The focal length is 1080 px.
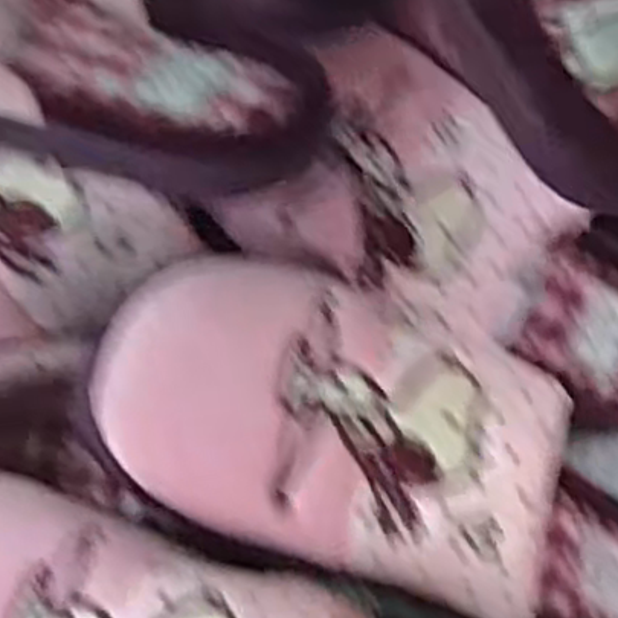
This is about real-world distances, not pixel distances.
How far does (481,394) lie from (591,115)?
0.106 meters

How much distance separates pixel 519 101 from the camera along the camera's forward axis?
0.923 ft

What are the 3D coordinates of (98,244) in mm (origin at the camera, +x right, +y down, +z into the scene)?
(-70, -21, 375)

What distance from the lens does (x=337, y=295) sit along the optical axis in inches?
14.38

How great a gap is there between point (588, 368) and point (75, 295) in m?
0.212

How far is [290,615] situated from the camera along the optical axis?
0.317 meters

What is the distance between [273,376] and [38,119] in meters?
0.105

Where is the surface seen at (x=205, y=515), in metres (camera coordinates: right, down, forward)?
(-0.031, 0.063, 0.337)

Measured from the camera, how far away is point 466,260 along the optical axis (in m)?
0.396

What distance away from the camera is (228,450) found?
1.106 feet

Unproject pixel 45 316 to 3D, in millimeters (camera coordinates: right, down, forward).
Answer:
(-91, 3, 390)

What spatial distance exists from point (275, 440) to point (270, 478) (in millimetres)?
12

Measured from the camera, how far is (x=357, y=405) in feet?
1.124

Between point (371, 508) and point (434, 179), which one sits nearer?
point (371, 508)

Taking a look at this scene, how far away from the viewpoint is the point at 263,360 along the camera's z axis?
0.344 meters

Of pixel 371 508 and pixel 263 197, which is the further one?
pixel 263 197

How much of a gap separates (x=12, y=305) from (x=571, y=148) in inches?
8.01

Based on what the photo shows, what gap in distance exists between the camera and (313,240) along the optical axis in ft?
1.292

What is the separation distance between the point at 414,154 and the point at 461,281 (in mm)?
50

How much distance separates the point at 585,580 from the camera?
39.2cm

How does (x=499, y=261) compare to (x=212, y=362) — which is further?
(x=499, y=261)
